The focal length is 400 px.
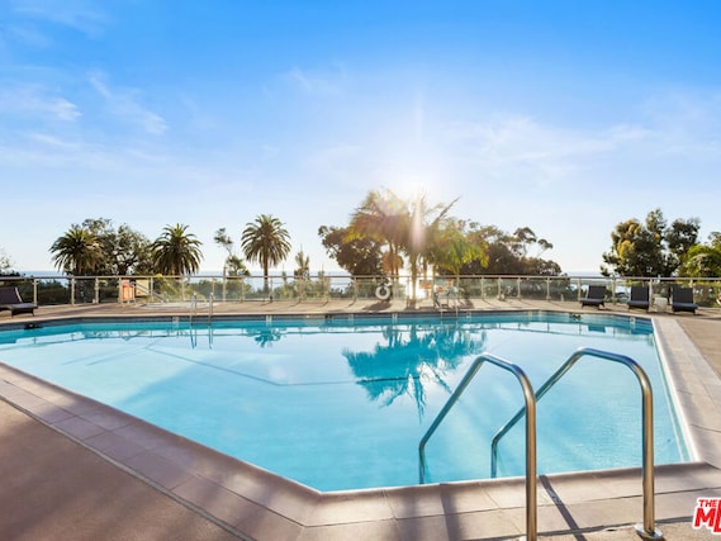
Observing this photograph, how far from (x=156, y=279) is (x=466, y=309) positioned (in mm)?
11530

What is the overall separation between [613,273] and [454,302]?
88.2 feet

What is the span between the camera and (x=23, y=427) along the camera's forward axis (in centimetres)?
324

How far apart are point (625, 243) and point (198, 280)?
33672mm

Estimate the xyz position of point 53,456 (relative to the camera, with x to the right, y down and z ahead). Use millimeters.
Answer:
(-2141, 1300, 2737)

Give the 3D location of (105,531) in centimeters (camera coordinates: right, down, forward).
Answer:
(-126, 129, 195)

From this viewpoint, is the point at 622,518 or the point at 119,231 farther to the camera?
the point at 119,231

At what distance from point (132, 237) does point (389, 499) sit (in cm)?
4837

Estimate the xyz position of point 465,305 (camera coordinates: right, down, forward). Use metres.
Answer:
(3.92, 1.33, 15.11)

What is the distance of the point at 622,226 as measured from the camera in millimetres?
35046

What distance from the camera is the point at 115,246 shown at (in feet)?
139

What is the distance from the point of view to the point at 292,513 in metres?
2.14

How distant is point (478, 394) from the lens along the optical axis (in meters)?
6.13

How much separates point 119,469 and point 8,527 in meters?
0.64

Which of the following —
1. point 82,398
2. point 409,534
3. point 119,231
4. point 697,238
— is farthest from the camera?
point 119,231

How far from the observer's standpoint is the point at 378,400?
587cm

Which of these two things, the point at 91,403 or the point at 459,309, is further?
the point at 459,309

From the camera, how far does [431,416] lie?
5277 millimetres

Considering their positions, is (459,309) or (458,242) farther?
(458,242)

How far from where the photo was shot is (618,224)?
115ft

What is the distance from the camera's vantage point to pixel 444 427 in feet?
16.1

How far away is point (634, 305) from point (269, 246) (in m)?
29.0

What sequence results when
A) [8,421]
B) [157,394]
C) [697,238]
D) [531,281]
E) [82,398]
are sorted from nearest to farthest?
[8,421]
[82,398]
[157,394]
[531,281]
[697,238]
